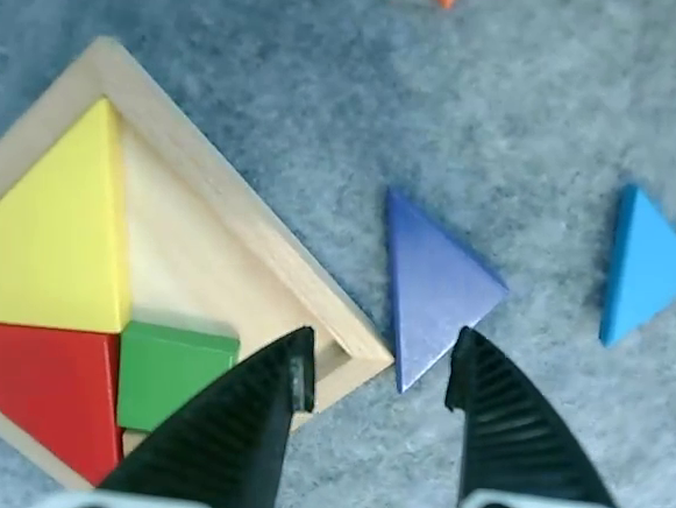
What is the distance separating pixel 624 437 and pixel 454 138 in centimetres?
11.9

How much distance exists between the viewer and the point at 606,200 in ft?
0.493

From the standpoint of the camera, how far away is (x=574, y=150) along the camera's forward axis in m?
0.146

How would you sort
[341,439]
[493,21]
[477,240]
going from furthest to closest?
[341,439]
[477,240]
[493,21]

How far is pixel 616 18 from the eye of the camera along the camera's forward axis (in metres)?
0.134

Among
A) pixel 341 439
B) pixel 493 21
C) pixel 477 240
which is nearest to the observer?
pixel 493 21

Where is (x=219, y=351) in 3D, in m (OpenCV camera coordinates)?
(-0.036, 0.030, 0.162)

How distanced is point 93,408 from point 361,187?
4.34 inches

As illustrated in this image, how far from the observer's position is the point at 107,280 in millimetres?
155

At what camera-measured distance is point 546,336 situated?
166 mm

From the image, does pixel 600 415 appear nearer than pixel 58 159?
No

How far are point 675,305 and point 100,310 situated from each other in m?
0.175

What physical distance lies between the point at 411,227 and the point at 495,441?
70 millimetres

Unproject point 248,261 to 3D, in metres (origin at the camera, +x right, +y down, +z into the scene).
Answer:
(-0.027, 0.002, 0.158)

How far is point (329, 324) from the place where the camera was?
0.159m

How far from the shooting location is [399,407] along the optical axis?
0.178 meters

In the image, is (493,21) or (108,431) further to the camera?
(108,431)

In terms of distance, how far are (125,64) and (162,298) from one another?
0.069m

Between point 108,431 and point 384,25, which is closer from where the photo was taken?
point 384,25

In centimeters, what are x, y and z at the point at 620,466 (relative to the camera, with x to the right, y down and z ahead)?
(9.9, 7.4, 18.2)

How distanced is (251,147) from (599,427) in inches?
5.75

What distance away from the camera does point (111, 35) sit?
14.1cm

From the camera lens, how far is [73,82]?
13.7 centimetres
